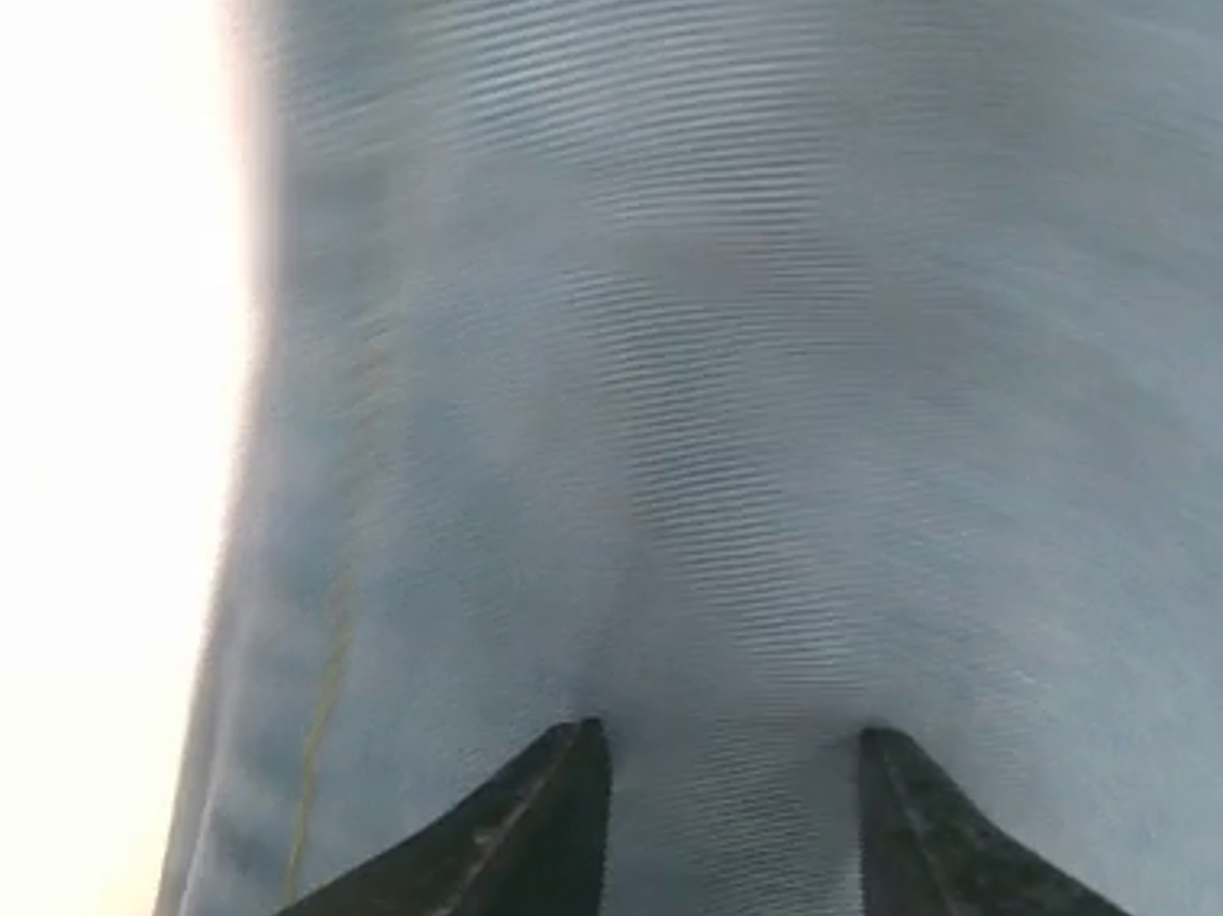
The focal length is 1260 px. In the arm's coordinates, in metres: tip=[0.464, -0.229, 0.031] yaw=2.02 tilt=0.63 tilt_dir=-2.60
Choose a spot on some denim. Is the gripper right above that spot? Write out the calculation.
Denim: at (1030, 304)
Going straight down, the gripper lands at: (716, 730)
Gap right in the picture ≈ 0.035 m
Gap up in the picture ≈ 0.050 m
Picture right, in the arm's axes = (cos(yaw), sin(yaw)) = (cos(2.02), sin(2.02)) = (-0.434, 0.901)
Picture up, in the arm's axes = (-sin(yaw), cos(yaw)) = (-0.901, -0.434)
Move = gap right * picture right + gap up * picture up = 0.035 * (-0.434, 0.901) + 0.050 * (-0.901, -0.434) = (-0.060, 0.010) m
Goal = tip + move = (0.464, -0.229) + (-0.060, 0.010) = (0.404, -0.219) m
Distance to move = sqrt((-0.060)^2 + 0.010^2) = 0.061 m
Lined up (within 0.02 m)? 0.061 >= 0.02, so no
